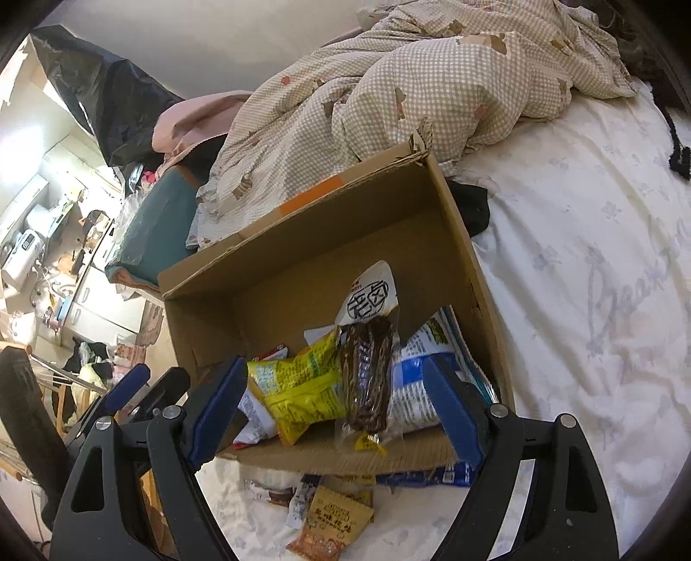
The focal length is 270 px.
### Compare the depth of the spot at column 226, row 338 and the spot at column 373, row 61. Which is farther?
The spot at column 373, row 61

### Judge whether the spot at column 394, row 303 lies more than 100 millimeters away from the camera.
Yes

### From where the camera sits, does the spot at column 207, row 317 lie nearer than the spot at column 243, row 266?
No

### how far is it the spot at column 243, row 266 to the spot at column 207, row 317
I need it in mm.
100 millimeters

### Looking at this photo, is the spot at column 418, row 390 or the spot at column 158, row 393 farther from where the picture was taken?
The spot at column 418, row 390

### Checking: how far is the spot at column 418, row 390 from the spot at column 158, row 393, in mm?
170 millimeters

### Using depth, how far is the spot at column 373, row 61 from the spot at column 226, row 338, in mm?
522 millimeters

